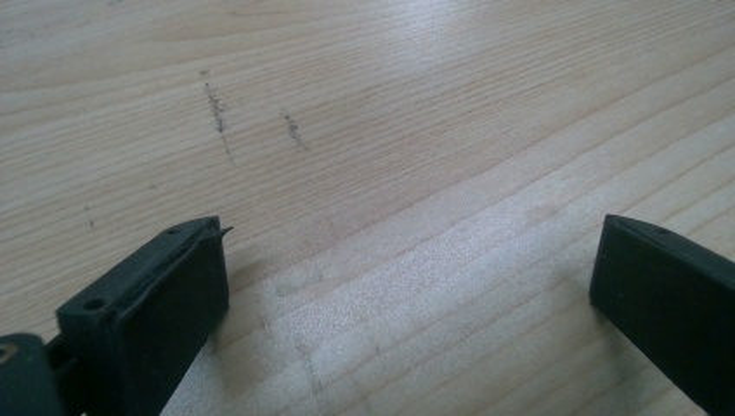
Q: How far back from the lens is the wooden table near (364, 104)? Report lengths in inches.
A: 5.0 in, roughly.
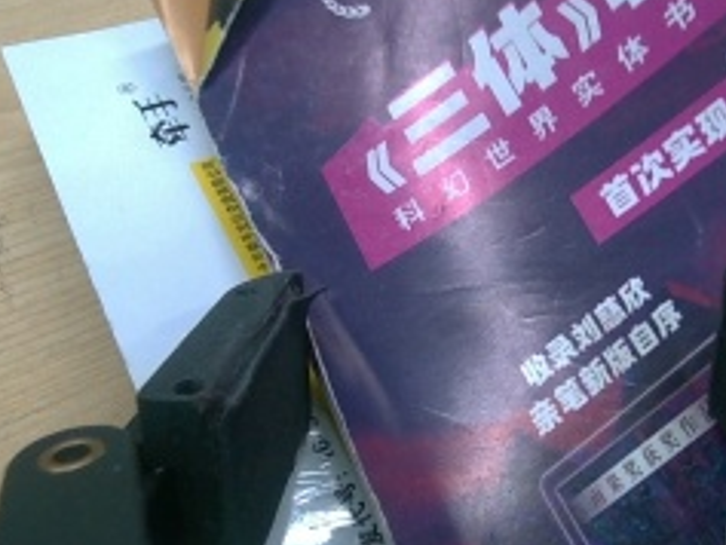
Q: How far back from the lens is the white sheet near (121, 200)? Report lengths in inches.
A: 5.2 in, roughly.
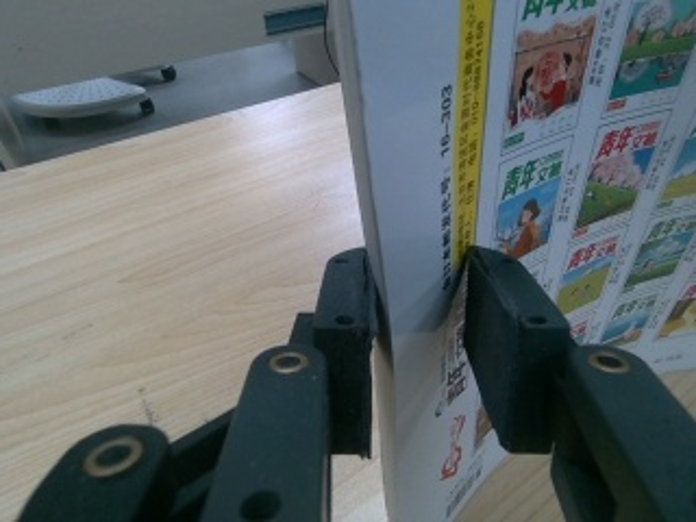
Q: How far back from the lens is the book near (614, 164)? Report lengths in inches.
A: 4.7 in, roughly.
